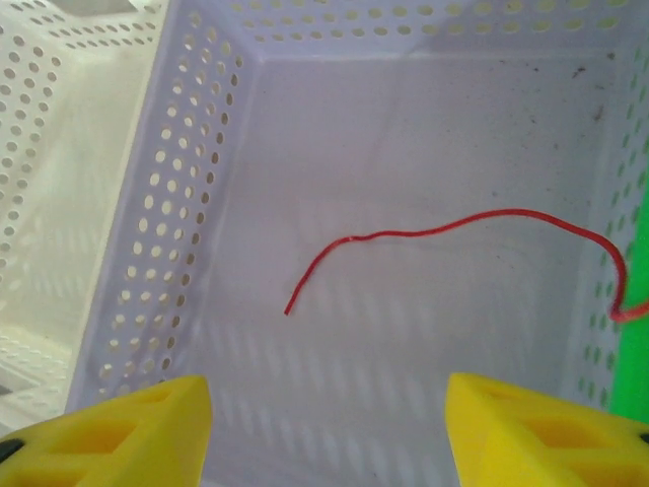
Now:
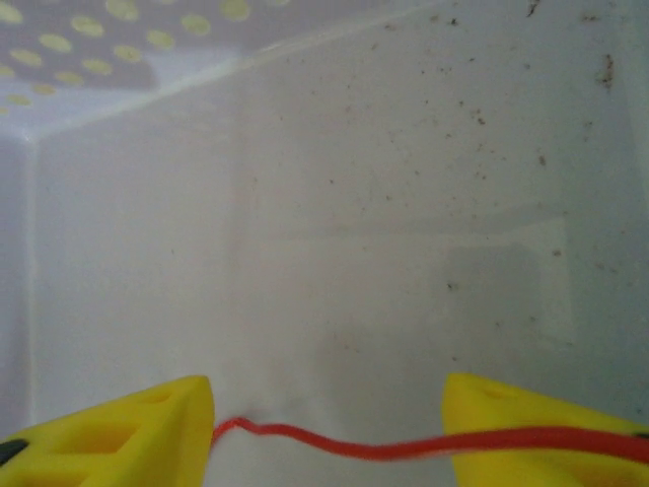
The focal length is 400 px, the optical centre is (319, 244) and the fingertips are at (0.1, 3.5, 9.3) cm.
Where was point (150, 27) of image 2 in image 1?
[357, 25]
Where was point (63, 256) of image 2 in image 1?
[261, 133]
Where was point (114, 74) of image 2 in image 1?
[321, 40]
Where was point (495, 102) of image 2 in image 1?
[543, 113]
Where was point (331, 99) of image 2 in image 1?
[458, 89]
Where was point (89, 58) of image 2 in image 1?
[316, 28]
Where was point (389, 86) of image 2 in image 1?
[493, 91]
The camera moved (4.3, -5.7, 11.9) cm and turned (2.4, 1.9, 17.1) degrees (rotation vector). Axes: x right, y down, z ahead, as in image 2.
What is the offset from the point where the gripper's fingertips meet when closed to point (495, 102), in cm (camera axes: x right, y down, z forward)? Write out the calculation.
In image 1: (543, 113)
Lens distortion: small, but the shift is too small to rely on once the turn is undone
Estimated depth ≈ 10.8 cm
Right of the camera = (x - centre x) * depth / focal length = (495 - 319) * 10.8 / 400 = 4.8 cm
Down from the camera = (y - centre y) * depth / focal length = (102 - 244) * 10.8 / 400 = -3.8 cm
From the fingertips = (right, down, depth) - fingertips = (4.8, -3.8, 10.8) - (0.1, 3.5, 9.3) = (4.7, -7.3, 1.5) cm
Between the fingers? no
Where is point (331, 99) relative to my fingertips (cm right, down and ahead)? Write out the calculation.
In image 1: (458, 89)
Lens distortion: small
Without the rotation = (458, 89) rotated by (-2.4, -1.9, -17.1) degrees = (394, 78)
Shift in x = 394 - 331 = 63 px
Pixels from centre = 394 - 319 = 75 px
Depth = (focal length * move right - pixels from centre * move ahead) / shift = (400 * 4.3 - 75 * 11.9) / 63 = (1720 - 892.5) / 63 = 827.5 / 63 = 13.1 cm
Right of the camera = (x - centre x) * depth / focal length = (331 - 319) * 13.1 / 400 = 0.4 cm
Down from the camera = (y - centre y) * depth / focal length = (99 - 244) * 13.1 / 400 = -4.7 cm
From the fingertips = (right, down, depth) - fingertips = (0.4, -4.7, 13.1) - (0.1, 3.5, 9.3) = (0.3, -8.2, 3.8) cm
Between the fingers? no
